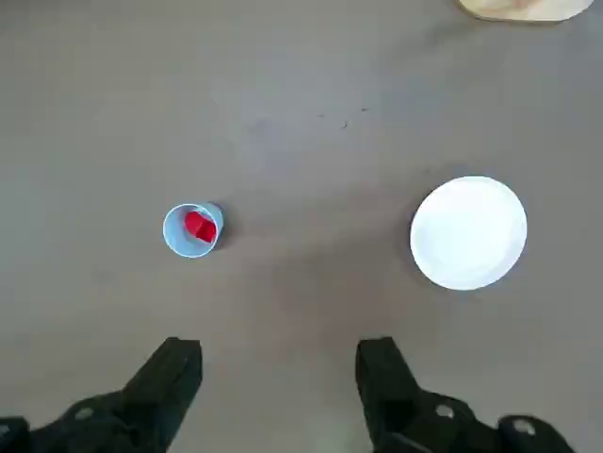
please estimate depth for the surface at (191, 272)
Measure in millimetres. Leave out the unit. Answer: 603
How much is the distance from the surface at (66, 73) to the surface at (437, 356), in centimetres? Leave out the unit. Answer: 74.8
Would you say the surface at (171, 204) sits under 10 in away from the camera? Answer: No
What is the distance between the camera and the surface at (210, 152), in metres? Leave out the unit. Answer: 0.561
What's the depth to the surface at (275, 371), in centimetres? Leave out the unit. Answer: 64.3
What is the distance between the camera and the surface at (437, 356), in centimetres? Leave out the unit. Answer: 63.7
